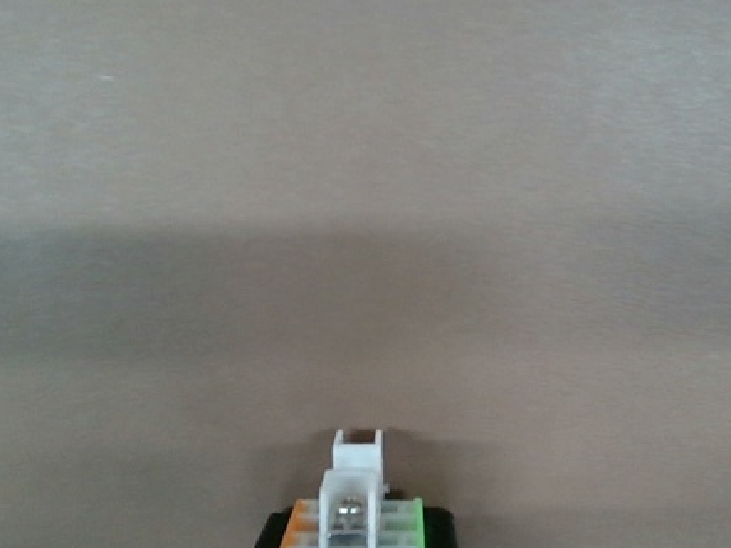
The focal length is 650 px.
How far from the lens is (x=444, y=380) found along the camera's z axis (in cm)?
15.0

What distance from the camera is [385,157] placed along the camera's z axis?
5.67 inches

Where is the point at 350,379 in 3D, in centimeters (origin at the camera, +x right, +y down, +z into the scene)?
(-0.3, 2.5, 15.2)

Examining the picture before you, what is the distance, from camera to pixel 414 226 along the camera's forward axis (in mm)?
146

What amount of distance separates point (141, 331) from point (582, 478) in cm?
11.0

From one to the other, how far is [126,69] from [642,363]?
0.435 feet

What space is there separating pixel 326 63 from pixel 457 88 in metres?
0.029

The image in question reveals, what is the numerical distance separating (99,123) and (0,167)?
0.025m

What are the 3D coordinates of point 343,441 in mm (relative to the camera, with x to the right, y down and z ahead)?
(-5, 40, 154)

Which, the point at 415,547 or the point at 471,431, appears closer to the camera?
the point at 415,547

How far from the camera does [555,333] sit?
14.7 centimetres

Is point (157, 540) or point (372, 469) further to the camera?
point (157, 540)

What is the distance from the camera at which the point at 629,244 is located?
14.3cm

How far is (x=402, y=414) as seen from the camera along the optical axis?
15.2 cm

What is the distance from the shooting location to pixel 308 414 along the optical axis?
0.154 meters

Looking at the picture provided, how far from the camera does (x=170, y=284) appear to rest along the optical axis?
15.2cm

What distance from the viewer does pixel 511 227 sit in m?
0.144

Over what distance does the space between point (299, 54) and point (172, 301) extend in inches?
2.45

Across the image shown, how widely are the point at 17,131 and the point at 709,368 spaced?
0.165 meters

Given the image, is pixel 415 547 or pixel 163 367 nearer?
pixel 415 547

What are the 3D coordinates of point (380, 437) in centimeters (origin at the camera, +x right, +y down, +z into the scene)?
(0.4, 3.8, 15.0)
